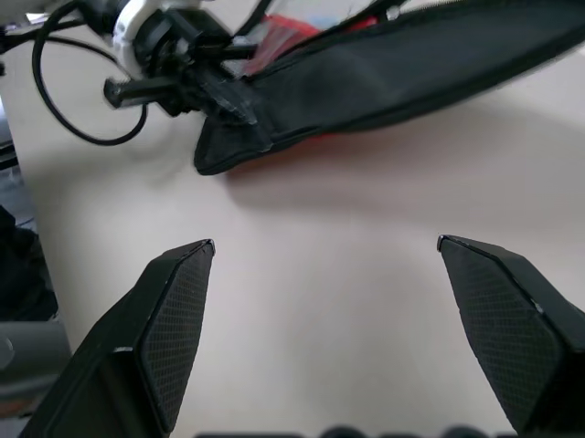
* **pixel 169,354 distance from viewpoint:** 7 cm
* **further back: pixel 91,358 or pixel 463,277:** Pixel 463,277
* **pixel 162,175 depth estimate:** 30 cm
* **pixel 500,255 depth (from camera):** 8 cm
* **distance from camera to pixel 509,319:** 7 cm
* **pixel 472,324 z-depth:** 9 cm
